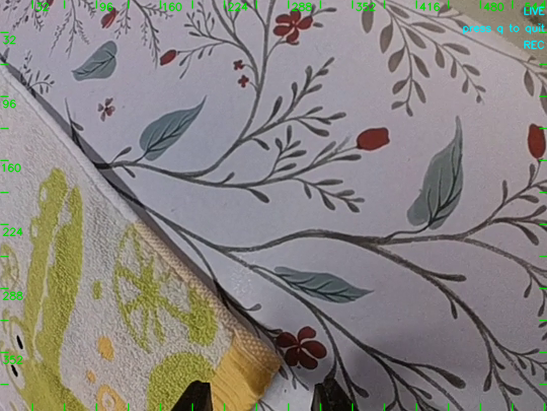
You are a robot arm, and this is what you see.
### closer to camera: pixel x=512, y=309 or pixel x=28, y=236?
pixel x=512, y=309

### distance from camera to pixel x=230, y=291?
around 11.4 cm

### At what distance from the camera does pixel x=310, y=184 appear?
around 10.4 cm

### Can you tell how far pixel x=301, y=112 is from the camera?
around 10.5 cm

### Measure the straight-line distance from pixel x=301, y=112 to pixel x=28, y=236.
around 16.1 cm

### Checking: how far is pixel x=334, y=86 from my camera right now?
around 10.1 cm

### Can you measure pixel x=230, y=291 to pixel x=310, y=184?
around 4.5 cm

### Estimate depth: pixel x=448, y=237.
around 8.9 cm

